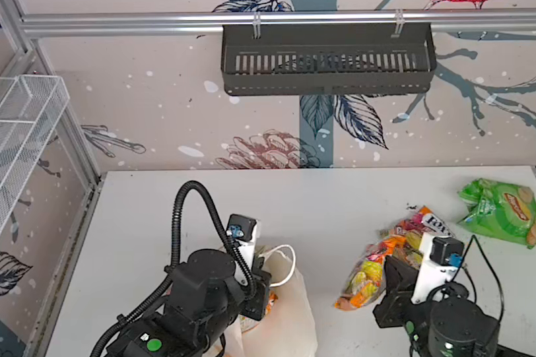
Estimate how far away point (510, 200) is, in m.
1.079
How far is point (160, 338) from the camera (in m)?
0.537
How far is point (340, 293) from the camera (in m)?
0.745
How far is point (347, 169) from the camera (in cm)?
125.2
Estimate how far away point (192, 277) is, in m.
0.530
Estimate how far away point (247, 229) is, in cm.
63.2
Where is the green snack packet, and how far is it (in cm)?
(507, 212), 103.5 cm
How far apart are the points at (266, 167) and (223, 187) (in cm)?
12.2
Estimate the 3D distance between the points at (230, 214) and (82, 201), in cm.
76.5
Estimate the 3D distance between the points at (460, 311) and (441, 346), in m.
0.043
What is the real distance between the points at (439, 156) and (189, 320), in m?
0.909
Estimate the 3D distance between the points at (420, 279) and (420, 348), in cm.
8.4
